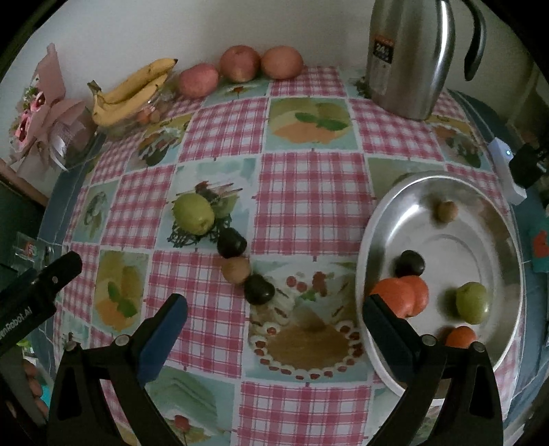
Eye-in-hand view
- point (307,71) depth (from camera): 29.7cm
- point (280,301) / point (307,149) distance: 17.1cm
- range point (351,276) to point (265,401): 14.3cm
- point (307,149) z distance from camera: 23.0cm
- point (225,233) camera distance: 18.9cm
